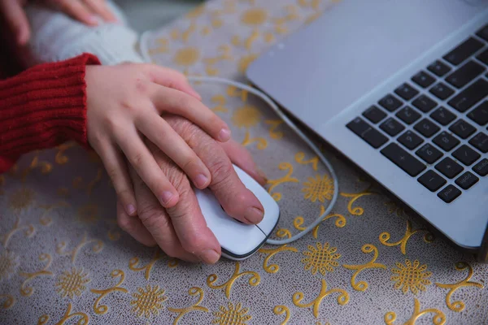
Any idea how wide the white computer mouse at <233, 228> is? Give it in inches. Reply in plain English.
roughly 2.3 inches

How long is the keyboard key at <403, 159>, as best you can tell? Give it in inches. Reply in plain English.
It's 1.4 inches long.

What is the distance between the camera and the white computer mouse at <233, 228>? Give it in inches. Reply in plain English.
About 22.8 inches from the camera.

